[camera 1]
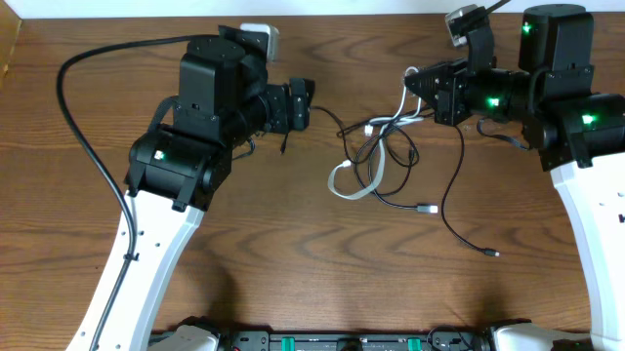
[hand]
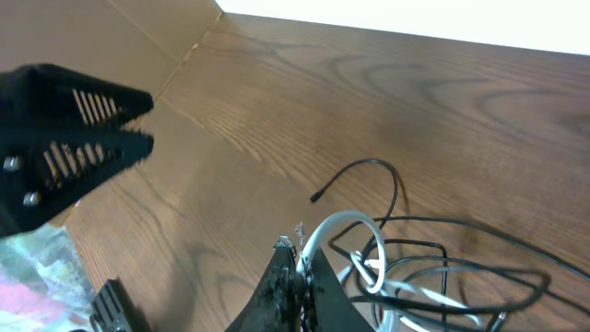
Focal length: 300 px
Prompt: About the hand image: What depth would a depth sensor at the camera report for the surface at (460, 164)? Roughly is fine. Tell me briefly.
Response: 42cm or so.

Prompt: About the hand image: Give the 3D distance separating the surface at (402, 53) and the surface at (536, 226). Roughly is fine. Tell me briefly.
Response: 35cm

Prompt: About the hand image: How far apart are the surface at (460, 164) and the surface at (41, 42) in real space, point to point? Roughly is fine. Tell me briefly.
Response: Around 90cm.

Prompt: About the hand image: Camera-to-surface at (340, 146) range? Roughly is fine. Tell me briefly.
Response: About 53cm from the camera.

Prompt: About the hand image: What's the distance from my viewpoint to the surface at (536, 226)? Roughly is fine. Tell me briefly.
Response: 35cm or so.

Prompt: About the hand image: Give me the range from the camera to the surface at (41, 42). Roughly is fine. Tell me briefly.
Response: 68cm, roughly.

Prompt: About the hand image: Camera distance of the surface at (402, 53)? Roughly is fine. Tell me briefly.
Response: Close to 55cm.

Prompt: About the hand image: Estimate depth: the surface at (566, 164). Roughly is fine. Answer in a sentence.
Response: The depth is 36cm.

